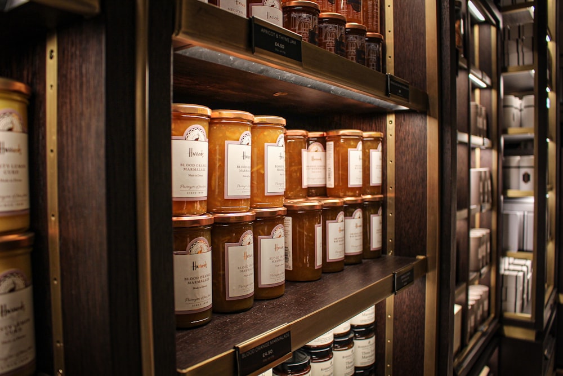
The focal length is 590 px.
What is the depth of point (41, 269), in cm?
62.7
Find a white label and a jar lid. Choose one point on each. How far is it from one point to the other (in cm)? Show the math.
White label: pixel (240, 268), depth ~ 79.7 cm
Jar lid: pixel (234, 217), depth ~ 78.3 cm
Difference in the image plane ~ 7.0 cm
Depth difference = 79.7 - 78.3 = 1.4 cm
Straight-line distance = sqrt(difference in the image plane**2 + depth difference**2) = sqrt(7.0**2 + 1.4**2) = 7.1 cm
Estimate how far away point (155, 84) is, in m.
0.59
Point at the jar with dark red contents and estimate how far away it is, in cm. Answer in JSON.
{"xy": [332, 32], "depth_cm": 96.6}
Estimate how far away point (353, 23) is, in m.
1.03
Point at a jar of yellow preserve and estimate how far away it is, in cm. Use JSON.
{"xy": [190, 158], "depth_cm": 73.3}
